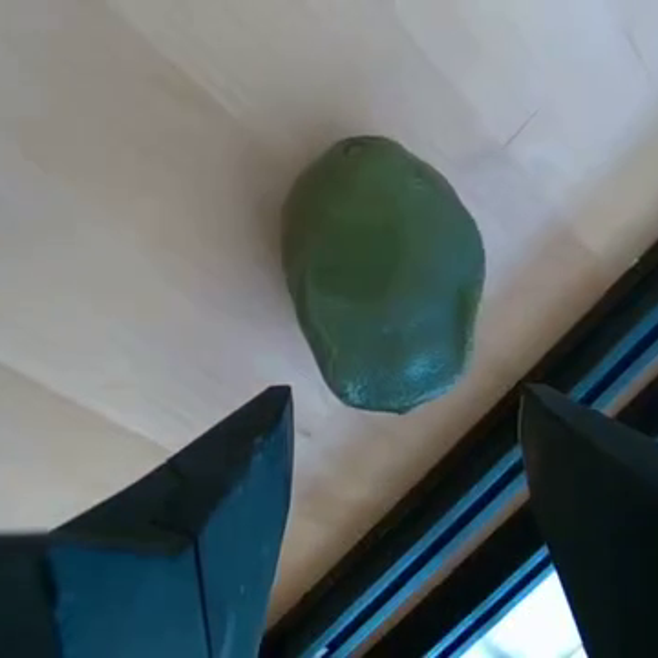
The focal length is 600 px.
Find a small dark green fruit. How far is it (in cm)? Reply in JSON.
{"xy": [384, 271], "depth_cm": 13.6}
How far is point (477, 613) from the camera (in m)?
0.244
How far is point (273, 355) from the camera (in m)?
0.186
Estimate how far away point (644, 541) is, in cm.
7.0
